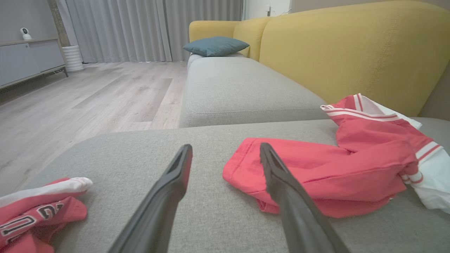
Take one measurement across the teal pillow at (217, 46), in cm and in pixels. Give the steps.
Actual size ≈ 63.9 cm
Endpoints: (183, 46), (248, 46)
Size in the image = 248 - 183 = 65 px
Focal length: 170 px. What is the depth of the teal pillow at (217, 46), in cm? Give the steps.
Depth = focal length * actual size / size in the image = 170 * 63.9 / 65 = 167.1 cm
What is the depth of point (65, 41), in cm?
241.0
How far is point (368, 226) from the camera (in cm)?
18.6
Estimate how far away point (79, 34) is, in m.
2.962
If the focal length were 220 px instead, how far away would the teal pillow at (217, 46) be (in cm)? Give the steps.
Depth = focal length * actual size / size in the image = 220 * 63.9 / 65 = 216.3 cm
